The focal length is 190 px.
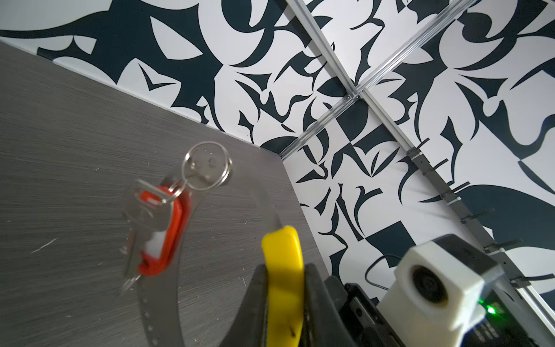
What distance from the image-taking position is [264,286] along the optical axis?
0.248 ft

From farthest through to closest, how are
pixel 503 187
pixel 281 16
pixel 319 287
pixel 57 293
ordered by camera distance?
pixel 503 187 → pixel 281 16 → pixel 57 293 → pixel 319 287

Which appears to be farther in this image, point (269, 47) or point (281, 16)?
point (269, 47)

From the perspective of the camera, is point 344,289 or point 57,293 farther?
point 57,293

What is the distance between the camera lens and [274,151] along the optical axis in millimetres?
941

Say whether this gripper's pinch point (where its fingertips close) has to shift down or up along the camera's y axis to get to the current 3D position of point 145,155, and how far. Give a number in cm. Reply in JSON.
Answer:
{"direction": "up", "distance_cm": 7.2}

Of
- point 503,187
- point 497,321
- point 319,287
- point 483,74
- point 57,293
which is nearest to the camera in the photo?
point 319,287

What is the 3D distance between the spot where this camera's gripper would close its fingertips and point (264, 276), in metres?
0.02

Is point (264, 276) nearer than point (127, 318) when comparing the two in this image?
Yes

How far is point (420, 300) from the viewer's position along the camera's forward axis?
0.383 ft

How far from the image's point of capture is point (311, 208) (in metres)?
0.86

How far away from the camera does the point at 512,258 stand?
1.608 feet

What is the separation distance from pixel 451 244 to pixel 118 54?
2.047 ft

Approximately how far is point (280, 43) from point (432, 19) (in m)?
0.57

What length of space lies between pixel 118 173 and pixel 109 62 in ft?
0.85

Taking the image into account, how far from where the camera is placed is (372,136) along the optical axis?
2.481ft

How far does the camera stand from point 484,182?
55.1 cm

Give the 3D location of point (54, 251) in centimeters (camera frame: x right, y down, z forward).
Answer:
(-29.0, 10.0, 24.4)

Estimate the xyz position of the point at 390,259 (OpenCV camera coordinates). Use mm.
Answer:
(353, 294, 649)

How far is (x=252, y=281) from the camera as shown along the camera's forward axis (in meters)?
0.08

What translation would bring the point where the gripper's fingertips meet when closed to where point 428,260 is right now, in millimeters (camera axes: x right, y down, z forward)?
(83, 0, 17)

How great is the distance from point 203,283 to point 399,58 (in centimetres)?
91.2

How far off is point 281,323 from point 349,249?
756mm

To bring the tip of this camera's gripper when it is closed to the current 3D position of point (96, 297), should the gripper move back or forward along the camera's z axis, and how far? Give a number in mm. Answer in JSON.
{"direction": "forward", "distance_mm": 155}

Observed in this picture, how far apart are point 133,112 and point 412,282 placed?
22.17 inches

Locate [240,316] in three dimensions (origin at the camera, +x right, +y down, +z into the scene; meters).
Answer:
(-0.014, 0.044, 0.061)

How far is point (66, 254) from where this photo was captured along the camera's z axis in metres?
0.25
